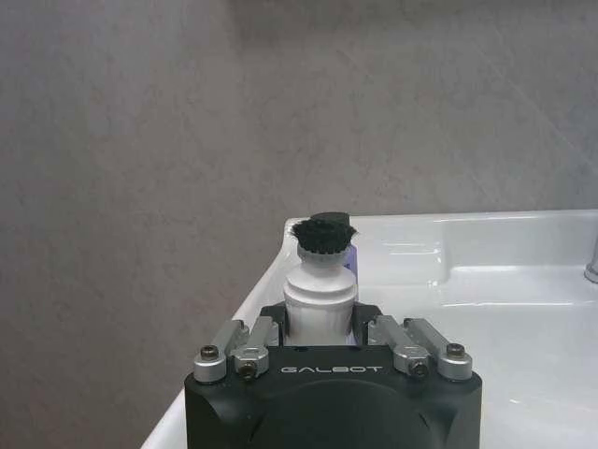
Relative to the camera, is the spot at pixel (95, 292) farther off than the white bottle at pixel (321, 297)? Yes.
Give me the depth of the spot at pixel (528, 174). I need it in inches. About 18.1 in.
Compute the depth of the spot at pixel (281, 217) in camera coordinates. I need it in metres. About 0.537 m.
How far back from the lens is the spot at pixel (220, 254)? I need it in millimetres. About 573 mm.
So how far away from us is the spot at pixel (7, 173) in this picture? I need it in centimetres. About 60.2 cm.
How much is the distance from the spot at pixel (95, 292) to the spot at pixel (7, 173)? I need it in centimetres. About 24.3 cm.
